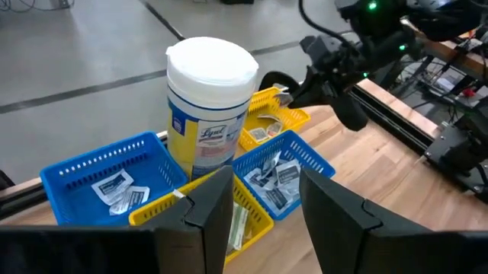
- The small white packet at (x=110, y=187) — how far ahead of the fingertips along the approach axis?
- 22.4 cm in the pointing direction.
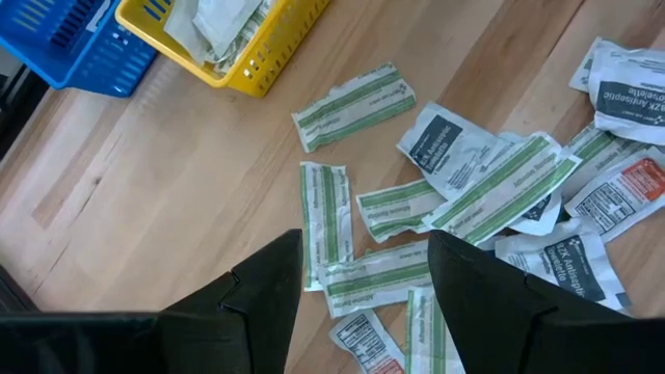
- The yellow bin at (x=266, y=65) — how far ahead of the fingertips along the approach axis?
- 14.9 cm in the pointing direction.
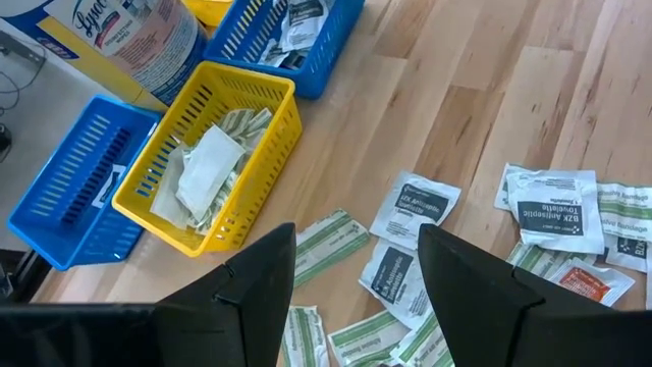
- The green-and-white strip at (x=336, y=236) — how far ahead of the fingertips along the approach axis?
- 13.3 cm in the pointing direction.
